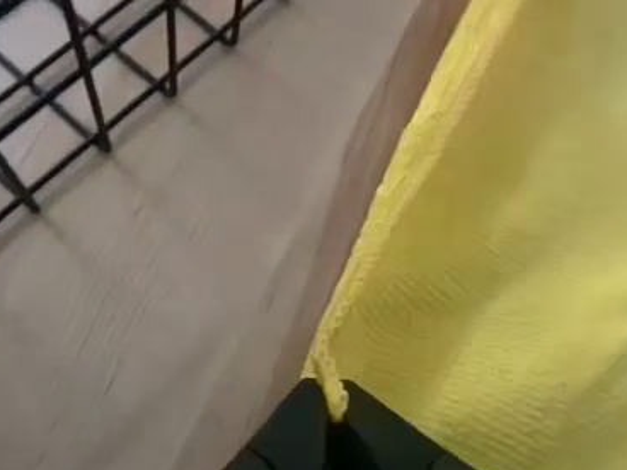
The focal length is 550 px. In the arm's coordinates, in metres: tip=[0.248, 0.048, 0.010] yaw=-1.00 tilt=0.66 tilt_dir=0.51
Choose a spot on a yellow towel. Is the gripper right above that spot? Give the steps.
Yellow towel: pixel (578, 309)
Going straight down, the gripper lands at: (321, 423)
Gap right in the image ≈ 0.064 m
Gap up in the image ≈ 0.028 m
Image right, in the arm's axes = (cos(yaw), sin(yaw)) = (cos(-1.00), sin(-1.00)) = (0.540, -0.841)
Image up, in the arm's axes = (-sin(yaw), cos(yaw)) = (0.841, 0.540)
Move = gap right × image right + gap up × image up = 0.064 × (0.540, -0.841) + 0.028 × (0.841, 0.540) = (0.058, -0.039) m
Target = tip + move = (0.248, 0.048) + (0.058, -0.039) = (0.306, 0.009) m
Distance to move = √(0.058² + (-0.039)²) = 0.070 m
Lined up (within 0.02 m)? 0.070 ≥ 0.02, so no
